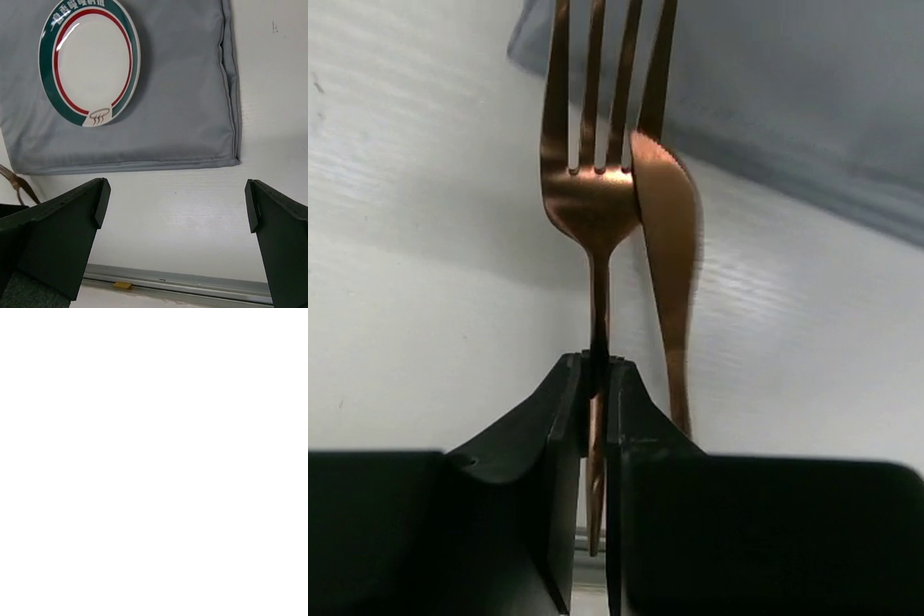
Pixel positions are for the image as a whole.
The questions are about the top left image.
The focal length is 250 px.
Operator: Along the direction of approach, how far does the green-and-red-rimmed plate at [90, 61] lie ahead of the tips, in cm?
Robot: 28.5 centimetres
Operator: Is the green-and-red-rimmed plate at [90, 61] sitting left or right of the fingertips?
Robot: left
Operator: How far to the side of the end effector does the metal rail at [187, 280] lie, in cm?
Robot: 0.7 centimetres right
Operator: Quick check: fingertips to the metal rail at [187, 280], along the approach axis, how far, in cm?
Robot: 2.1 centimetres
